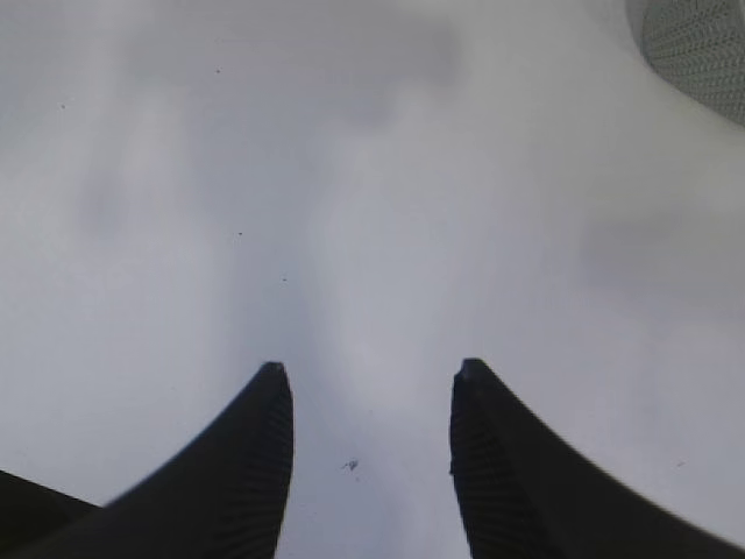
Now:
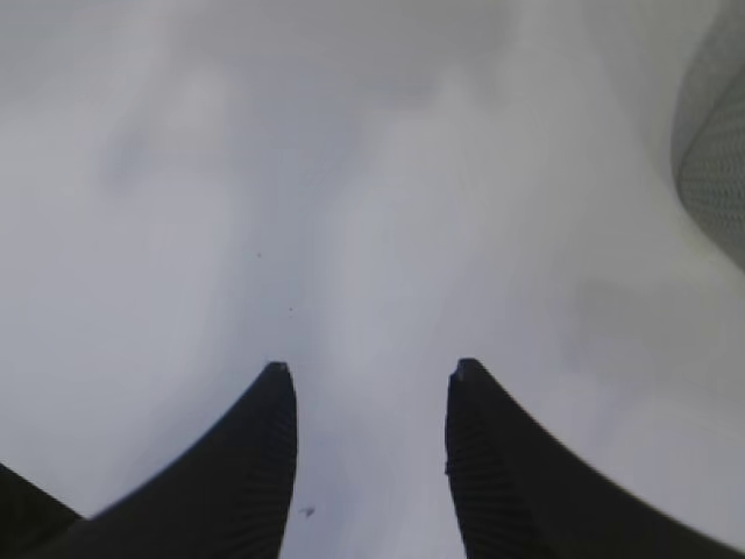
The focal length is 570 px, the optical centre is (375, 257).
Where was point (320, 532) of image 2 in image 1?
[370, 486]
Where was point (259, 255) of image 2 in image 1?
[236, 227]
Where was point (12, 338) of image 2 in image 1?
[23, 365]
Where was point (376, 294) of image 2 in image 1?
[362, 237]
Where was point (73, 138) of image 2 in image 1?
[28, 156]
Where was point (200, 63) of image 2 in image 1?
[129, 51]
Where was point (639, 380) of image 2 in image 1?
[653, 259]
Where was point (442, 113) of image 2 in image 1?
[381, 38]
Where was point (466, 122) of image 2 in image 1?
[407, 42]
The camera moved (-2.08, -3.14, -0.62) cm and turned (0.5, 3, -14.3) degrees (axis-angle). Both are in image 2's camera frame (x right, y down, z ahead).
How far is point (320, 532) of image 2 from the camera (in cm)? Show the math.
Match in image 1: (370, 486)
Lens distortion: small
With the camera's turn undone = (370, 486) rotated by (-0.5, -3, 14.3) degrees = (283, 481)
Shift in y = 481 - 532 = -51 px
Pixels from centre = 481 - 257 = 224 px
Depth = (focal length × move down - pixels from centre × move ahead) / shift = (570 × (-3.14) - 224 × (-0.62)) / (-51) = (-1789.8 - (-138.88)) / (-51) = -1650.92 / (-51) = 32.4 cm
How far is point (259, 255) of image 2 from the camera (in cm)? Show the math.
Match in image 1: (236, 227)
Lens distortion: small
With the camera's turn undone = (236, 227) rotated by (-0.5, -3, 14.3) degrees = (216, 194)
Shift in y = 194 - 255 = -61 px
Pixels from centre = 194 - 257 = -63 px
Depth = (focal length × move down - pixels from centre × move ahead) / shift = (570 × (-3.14) - (-63) × (-0.62)) / (-61) = (-1789.8 - 39.06) / (-61) = -1828.86 / (-61) = 30.0 cm
